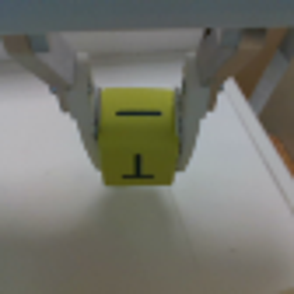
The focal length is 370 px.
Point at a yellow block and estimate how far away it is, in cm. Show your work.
Pixel: (138, 141)
Endpoints: (99, 136), (173, 136)
Apparent size = 173 − 99 = 74 px
True size ≈ 3.4 cm
Distance = focal length × true size / apparent size = 370 × 3.4 / 74 = 17.0 cm
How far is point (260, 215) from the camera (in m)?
0.23
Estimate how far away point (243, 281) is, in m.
0.20
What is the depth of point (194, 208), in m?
0.23
